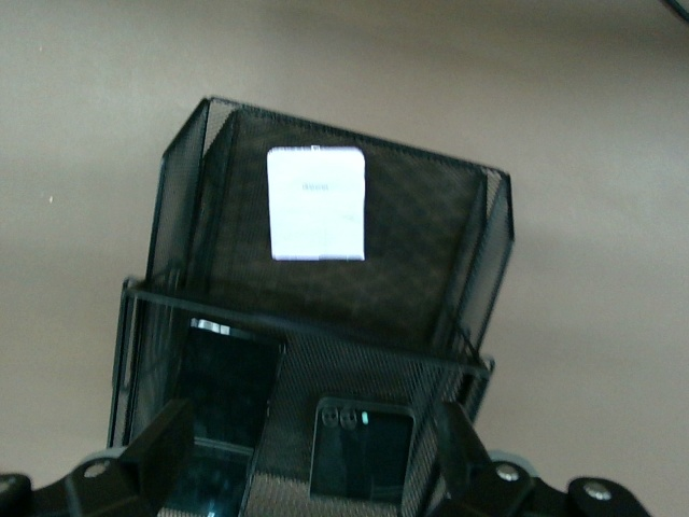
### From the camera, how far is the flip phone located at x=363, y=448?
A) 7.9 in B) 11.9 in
B)

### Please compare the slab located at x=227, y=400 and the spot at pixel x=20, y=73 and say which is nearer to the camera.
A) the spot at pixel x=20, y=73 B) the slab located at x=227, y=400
B)

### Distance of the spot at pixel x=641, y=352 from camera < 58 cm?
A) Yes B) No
A)

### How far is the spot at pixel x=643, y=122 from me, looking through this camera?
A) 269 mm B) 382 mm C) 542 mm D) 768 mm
B)

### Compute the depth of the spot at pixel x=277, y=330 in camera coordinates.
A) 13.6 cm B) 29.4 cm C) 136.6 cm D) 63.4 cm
B)

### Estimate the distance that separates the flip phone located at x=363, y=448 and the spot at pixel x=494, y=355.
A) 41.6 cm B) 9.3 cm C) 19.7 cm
C)

